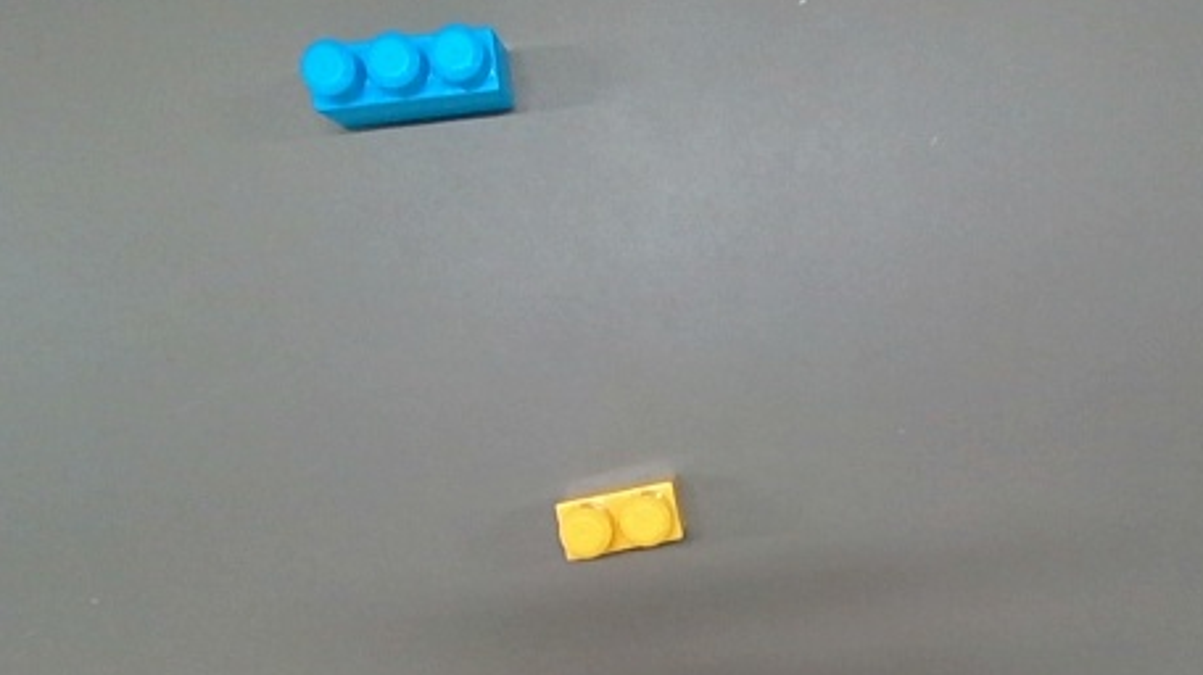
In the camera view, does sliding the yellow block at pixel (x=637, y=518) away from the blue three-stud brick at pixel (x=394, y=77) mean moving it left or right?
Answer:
right
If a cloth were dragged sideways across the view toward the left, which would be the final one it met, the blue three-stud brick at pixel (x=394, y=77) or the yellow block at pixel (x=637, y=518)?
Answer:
the blue three-stud brick
